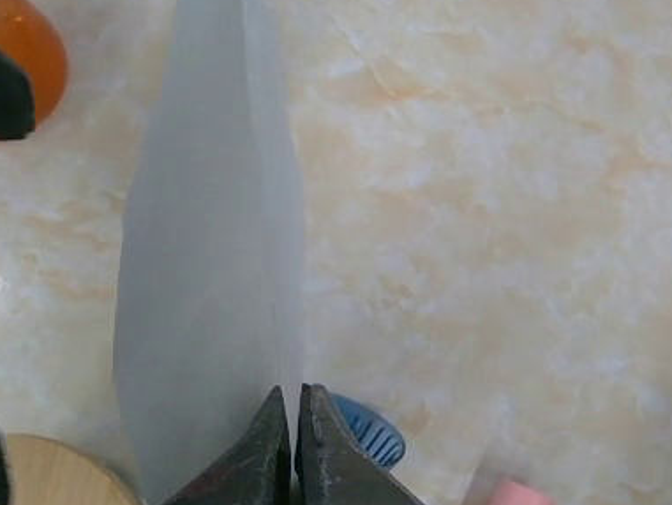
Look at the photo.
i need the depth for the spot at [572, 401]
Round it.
Around 41 centimeters

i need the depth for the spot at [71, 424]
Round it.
Around 38 centimeters

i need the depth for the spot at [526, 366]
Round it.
Around 41 centimeters

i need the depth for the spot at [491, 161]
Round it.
Around 44 centimeters

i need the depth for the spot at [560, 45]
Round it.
Around 46 centimeters

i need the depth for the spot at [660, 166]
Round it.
Around 45 centimeters

